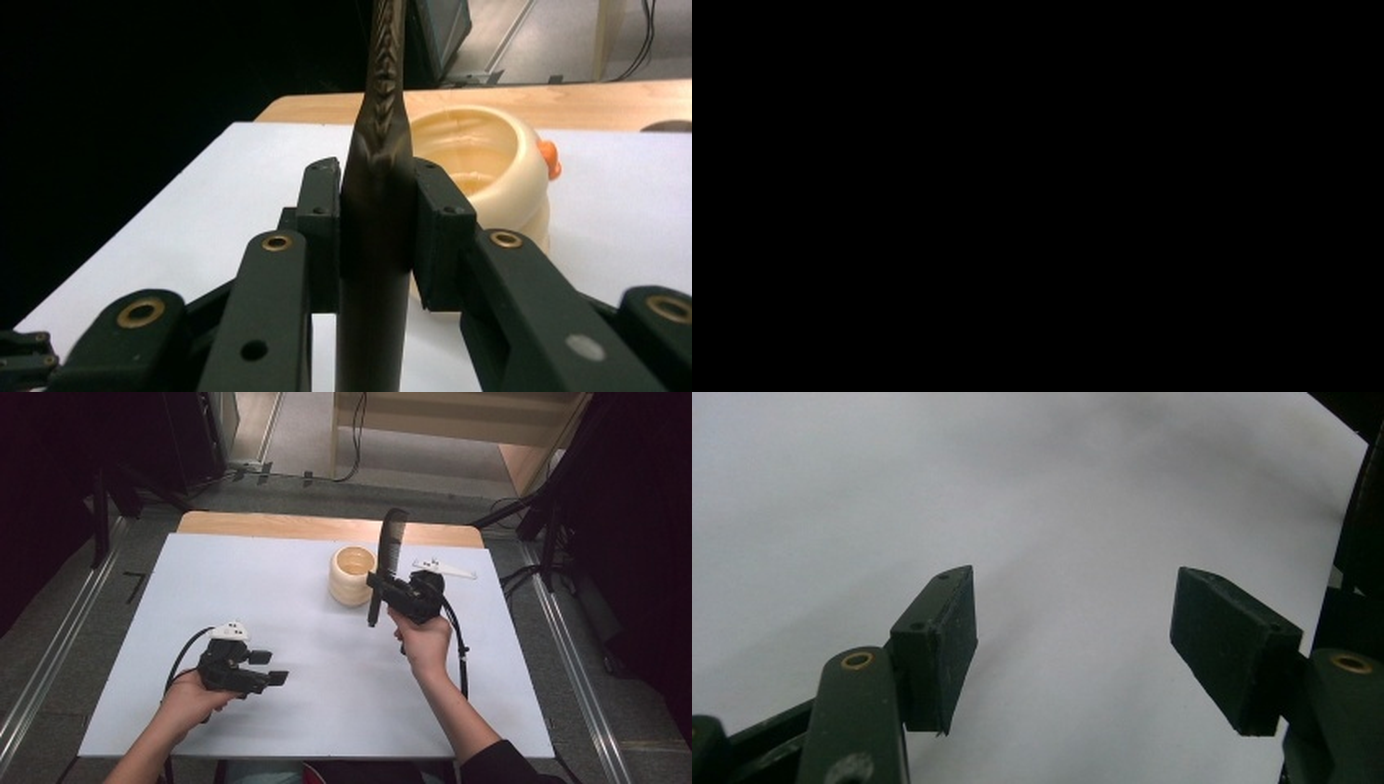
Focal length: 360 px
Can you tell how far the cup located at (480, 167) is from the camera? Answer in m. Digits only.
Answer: 0.240
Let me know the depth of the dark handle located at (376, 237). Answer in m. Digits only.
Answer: 0.088
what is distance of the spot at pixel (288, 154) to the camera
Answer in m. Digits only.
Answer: 0.451
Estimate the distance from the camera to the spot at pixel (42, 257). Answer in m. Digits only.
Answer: 0.853
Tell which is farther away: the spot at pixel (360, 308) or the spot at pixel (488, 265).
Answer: spot at pixel (360, 308)
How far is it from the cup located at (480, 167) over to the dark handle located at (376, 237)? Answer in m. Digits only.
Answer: 0.177
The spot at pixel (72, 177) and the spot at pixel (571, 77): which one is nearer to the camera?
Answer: spot at pixel (72, 177)
